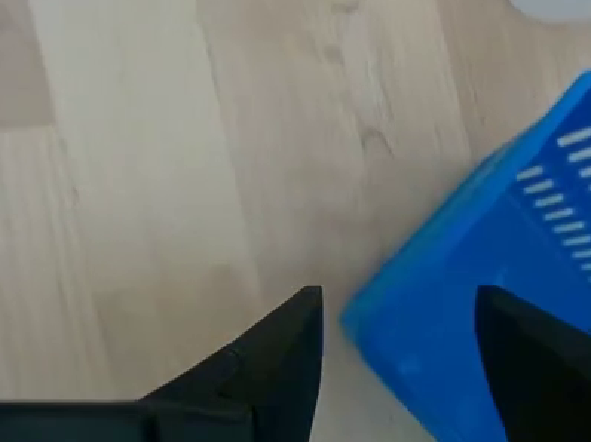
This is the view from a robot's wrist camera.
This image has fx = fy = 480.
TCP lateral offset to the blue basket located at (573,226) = Right by 8cm
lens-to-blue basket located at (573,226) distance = 19cm
